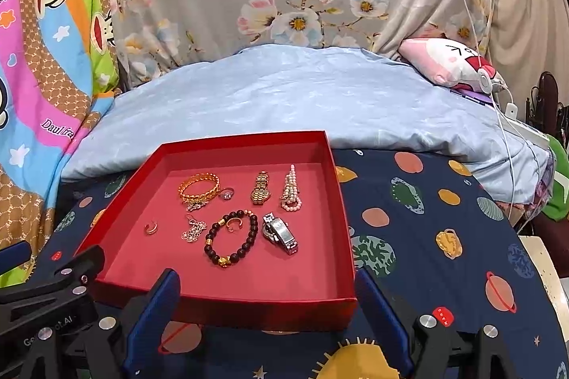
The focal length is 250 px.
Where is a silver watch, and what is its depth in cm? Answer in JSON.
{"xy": [279, 232], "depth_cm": 22.4}
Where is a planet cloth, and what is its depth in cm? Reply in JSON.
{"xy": [446, 237], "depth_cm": 21.4}
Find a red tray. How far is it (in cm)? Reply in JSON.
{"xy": [341, 217], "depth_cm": 19.8}
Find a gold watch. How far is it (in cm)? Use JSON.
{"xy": [261, 187], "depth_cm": 29.6}
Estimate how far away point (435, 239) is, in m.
0.21
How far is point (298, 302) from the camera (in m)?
0.13
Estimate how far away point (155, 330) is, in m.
0.08
